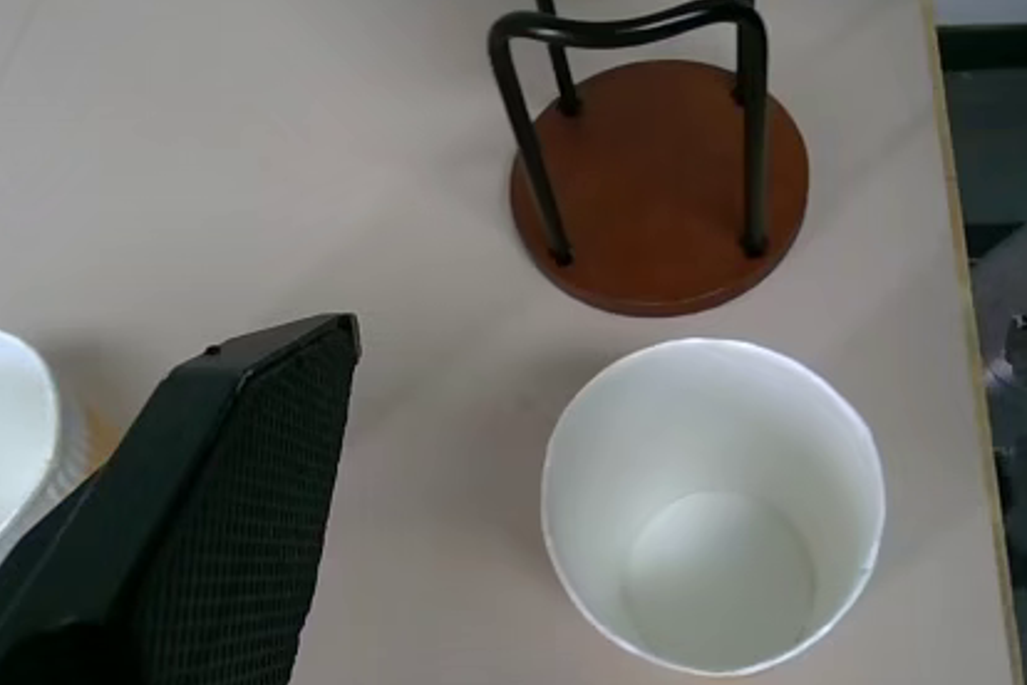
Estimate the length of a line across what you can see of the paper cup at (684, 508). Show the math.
Physical size ≈ 7.5 cm
Opposite edges: (544, 508), (884, 508)
Apparent size = 884 - 544 = 340 px
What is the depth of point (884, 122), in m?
0.353
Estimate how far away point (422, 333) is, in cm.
33.7
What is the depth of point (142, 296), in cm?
36.5
